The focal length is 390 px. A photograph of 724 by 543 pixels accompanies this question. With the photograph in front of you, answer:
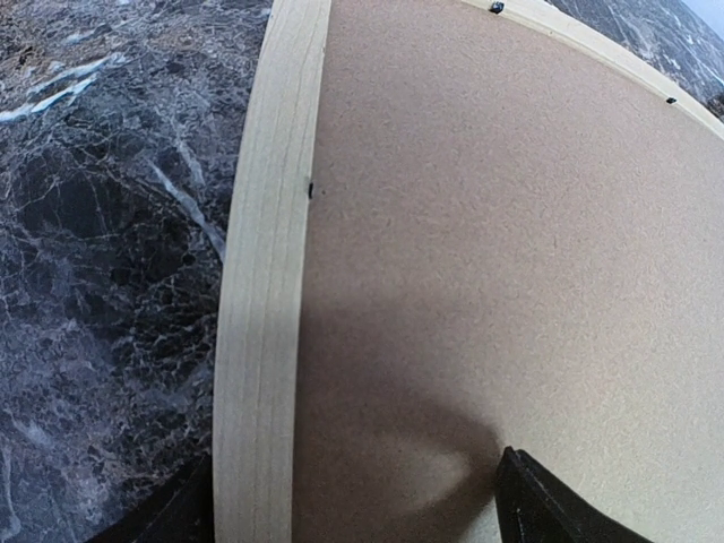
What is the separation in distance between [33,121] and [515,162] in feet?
0.561

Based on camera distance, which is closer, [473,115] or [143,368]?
[143,368]

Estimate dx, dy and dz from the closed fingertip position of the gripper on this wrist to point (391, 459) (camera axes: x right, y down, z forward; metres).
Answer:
(0.008, -0.003, 0.005)

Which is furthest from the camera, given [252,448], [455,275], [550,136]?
[550,136]

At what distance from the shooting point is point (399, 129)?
117mm

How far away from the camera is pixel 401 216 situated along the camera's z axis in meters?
0.111

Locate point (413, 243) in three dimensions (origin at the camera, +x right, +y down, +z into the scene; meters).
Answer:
(0.018, -0.008, 0.110)

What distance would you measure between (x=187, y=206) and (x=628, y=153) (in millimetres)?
182

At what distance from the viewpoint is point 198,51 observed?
4.50 inches

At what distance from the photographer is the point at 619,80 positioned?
0.503ft

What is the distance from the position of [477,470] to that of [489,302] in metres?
0.051

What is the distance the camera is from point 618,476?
0.110 meters

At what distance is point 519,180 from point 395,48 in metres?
0.065

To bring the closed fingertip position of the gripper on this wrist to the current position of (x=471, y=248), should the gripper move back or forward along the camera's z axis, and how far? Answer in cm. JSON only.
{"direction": "forward", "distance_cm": 2.1}

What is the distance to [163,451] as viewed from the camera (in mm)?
92

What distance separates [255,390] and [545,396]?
0.290 feet

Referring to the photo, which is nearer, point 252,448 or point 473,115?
point 252,448

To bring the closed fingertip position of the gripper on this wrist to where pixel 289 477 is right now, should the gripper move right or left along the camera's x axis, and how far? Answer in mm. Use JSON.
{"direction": "left", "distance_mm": 19}

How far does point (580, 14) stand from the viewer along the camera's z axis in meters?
0.178

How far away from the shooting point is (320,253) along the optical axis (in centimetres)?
10.4

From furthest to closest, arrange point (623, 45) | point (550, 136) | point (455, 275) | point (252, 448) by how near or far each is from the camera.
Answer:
1. point (623, 45)
2. point (550, 136)
3. point (455, 275)
4. point (252, 448)

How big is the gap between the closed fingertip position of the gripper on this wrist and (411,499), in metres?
0.018

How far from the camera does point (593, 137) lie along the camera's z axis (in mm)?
137

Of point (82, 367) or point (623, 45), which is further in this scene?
point (623, 45)

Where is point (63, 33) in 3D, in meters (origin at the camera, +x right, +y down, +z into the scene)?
(-0.114, -0.095, 0.103)

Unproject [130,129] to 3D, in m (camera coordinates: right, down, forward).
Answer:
(-0.071, -0.046, 0.105)

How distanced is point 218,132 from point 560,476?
0.159 metres
